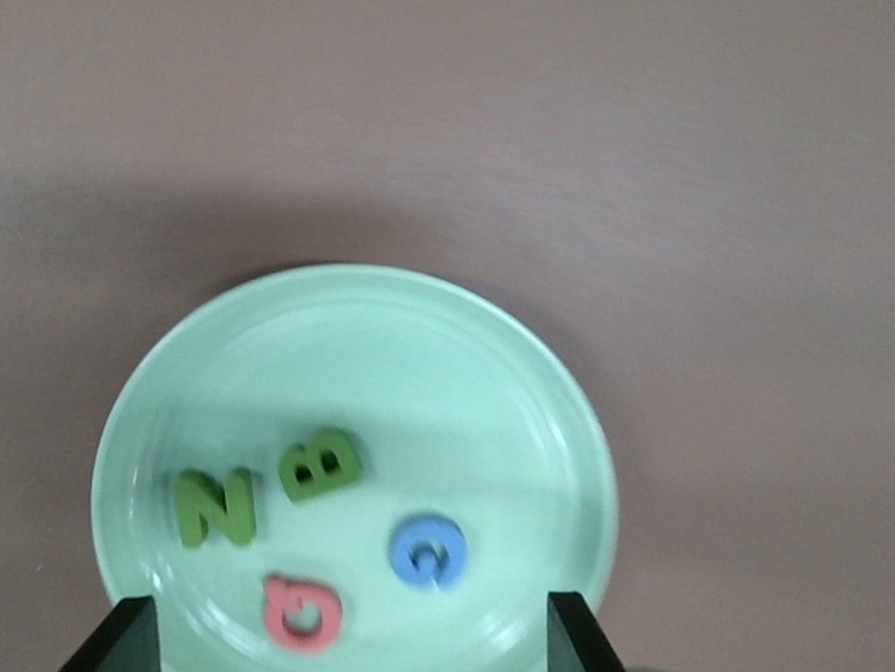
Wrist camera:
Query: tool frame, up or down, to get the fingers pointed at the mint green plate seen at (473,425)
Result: up
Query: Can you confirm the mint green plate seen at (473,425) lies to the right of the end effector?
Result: yes
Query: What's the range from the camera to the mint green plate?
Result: around 10 inches
